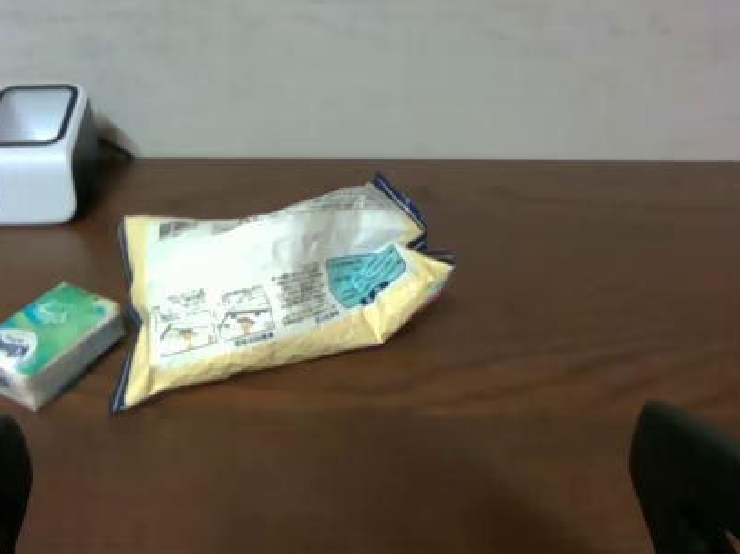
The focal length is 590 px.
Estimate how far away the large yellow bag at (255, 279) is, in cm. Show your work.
Actual size ~ 17.9 cm
Endpoints: (130, 312), (425, 236)
Size in the image = sqrt((425 - 130)**2 + (312 - 236)**2) = 305 px
Depth = focal length * actual size / size in the image = 590 * 17.9 / 305 = 34.6 cm
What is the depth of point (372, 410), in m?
0.315
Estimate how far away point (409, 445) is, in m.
0.294
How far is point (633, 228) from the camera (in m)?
0.478
